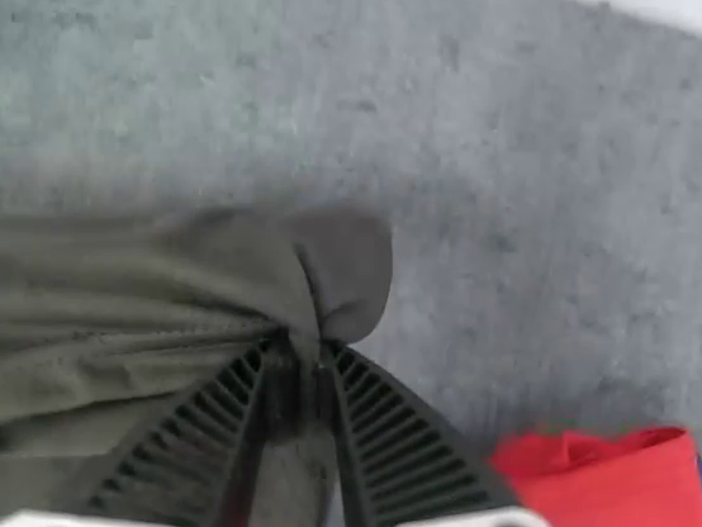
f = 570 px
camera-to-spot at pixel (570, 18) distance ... 314 mm.
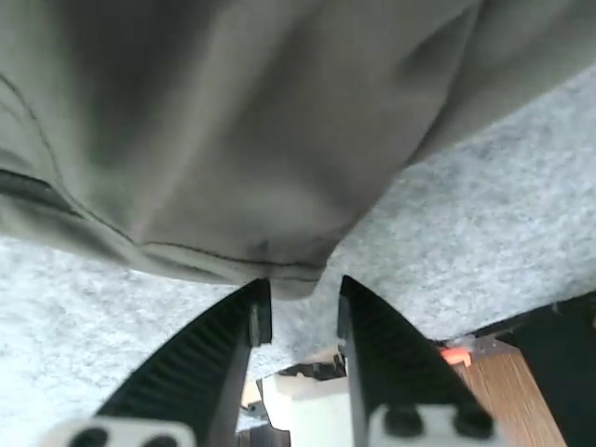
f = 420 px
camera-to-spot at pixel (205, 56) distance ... 92 mm.
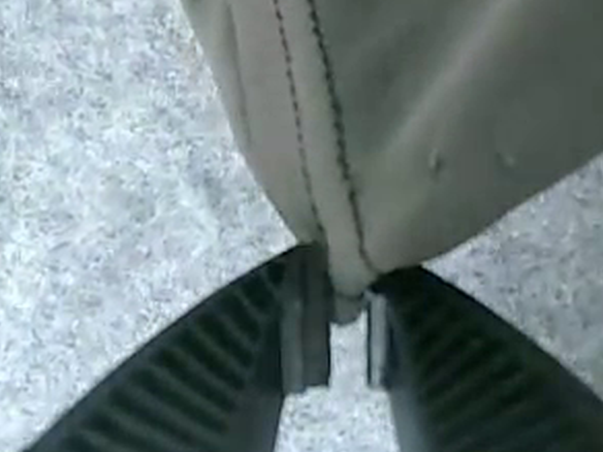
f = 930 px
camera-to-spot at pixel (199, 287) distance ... 223 mm.
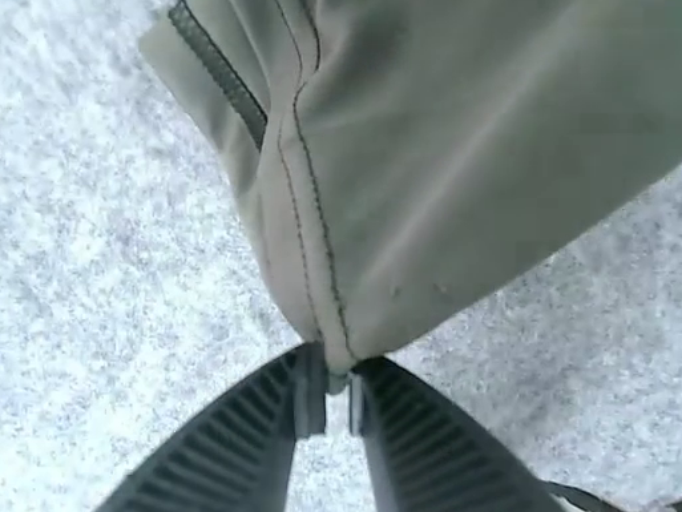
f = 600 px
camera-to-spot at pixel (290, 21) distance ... 165 mm.
